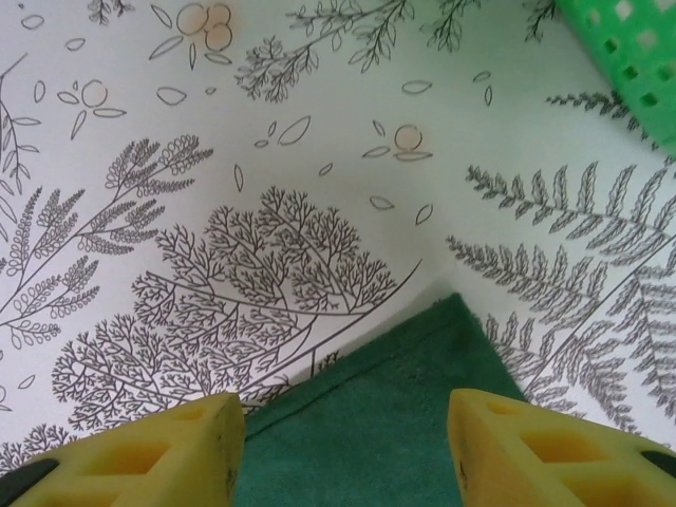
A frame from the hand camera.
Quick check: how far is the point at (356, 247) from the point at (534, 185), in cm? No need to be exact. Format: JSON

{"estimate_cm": 5}

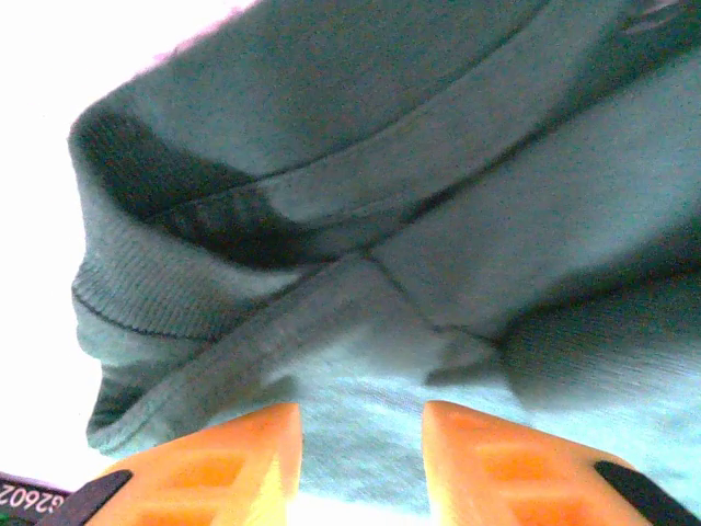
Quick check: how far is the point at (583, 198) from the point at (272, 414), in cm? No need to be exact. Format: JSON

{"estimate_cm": 7}

